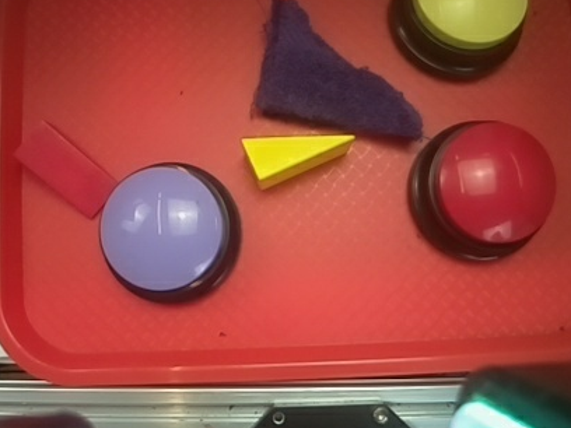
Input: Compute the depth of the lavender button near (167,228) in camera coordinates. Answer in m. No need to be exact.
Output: 0.26 metres
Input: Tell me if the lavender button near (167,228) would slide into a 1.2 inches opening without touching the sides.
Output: nope
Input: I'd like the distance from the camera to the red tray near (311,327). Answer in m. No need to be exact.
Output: 0.29 metres
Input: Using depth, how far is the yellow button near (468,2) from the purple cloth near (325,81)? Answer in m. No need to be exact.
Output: 0.10 metres
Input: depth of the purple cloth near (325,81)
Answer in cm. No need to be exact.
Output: 28 centimetres
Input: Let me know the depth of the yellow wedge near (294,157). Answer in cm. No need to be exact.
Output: 26 centimetres
